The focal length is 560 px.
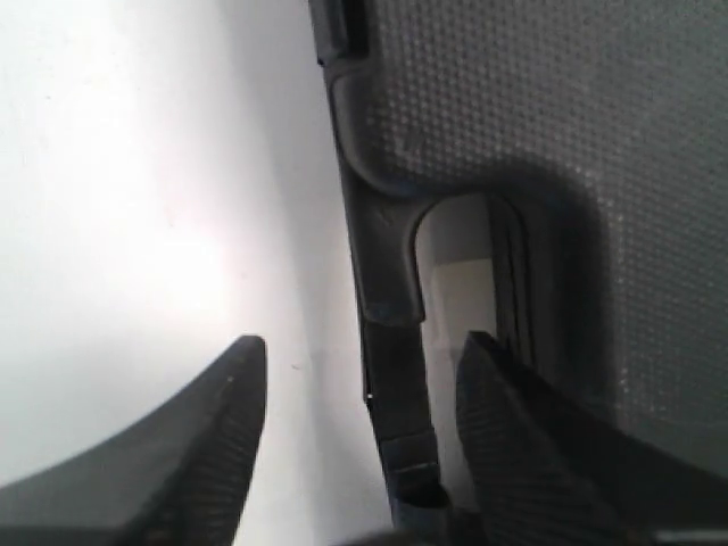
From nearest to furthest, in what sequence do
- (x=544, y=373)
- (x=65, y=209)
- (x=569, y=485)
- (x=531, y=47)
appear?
(x=569, y=485)
(x=531, y=47)
(x=544, y=373)
(x=65, y=209)

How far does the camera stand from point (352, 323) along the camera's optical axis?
173mm

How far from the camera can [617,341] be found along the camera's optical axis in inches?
4.53

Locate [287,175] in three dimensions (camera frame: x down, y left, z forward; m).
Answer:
(-0.021, 0.021, 0.161)

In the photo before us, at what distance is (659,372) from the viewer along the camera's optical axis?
0.12 meters

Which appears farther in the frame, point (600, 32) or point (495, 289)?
point (495, 289)

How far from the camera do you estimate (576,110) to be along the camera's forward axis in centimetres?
10.3

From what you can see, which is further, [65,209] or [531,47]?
[65,209]

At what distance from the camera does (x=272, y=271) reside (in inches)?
6.58

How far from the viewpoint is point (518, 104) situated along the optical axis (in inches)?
4.01

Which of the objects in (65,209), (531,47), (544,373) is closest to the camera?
(531,47)

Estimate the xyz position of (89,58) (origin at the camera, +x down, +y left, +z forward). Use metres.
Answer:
(-0.050, 0.072, 0.149)

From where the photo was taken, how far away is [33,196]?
0.513ft

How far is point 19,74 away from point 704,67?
0.16m

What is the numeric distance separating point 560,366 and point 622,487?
6.5 cm

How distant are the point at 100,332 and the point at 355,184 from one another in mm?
98

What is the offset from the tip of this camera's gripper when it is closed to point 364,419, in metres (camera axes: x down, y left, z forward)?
(0.024, 0.001, 0.062)

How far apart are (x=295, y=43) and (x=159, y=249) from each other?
70 mm

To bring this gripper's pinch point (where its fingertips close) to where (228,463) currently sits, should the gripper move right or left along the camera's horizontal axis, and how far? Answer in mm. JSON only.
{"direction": "left", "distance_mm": 23}

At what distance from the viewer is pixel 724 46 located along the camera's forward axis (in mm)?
102

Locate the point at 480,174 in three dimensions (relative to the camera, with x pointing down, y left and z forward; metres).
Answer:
(-0.014, -0.022, 0.106)

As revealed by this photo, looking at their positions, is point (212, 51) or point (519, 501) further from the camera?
point (212, 51)

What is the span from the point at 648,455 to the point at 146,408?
0.482 ft

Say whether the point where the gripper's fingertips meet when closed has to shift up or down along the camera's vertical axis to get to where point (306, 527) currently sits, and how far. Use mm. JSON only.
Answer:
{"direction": "down", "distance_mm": 62}

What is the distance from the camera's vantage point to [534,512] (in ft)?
0.27

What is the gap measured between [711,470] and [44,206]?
0.18m

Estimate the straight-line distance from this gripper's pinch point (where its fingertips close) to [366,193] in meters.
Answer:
0.04
